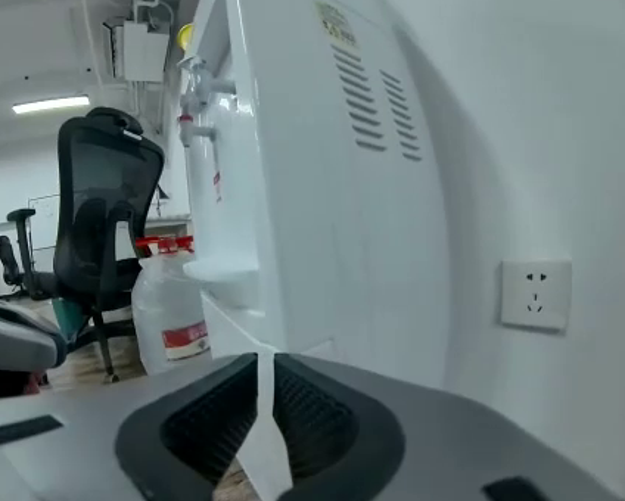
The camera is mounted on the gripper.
### How far does the black office chair at column 103, row 218 sit from point column 165, row 326? Use cm. Just the number.
50.9

### In this picture, how far from the camera is point column 311, row 245? Use cm. Just the number.
15.1

### Between point column 183, row 336 and point column 382, row 347, how far is it? Use cm. Just the number.
57.4

### Guess how far the black office chair at column 103, row 218 is from the lens. Use cm. Just the number.
60.6

### What's the depth of point column 165, row 326 in this frame? Use cm. Just the number.
52.4

### From the camera, how far is point column 466, row 167? Use cm. Just the number.
27.2

### If I'm looking through this camera, how far away is point column 183, row 336? Use cm. Just the number.
54.7

### Need to know the nearer one: point column 416, row 153 or point column 382, row 347.
point column 382, row 347

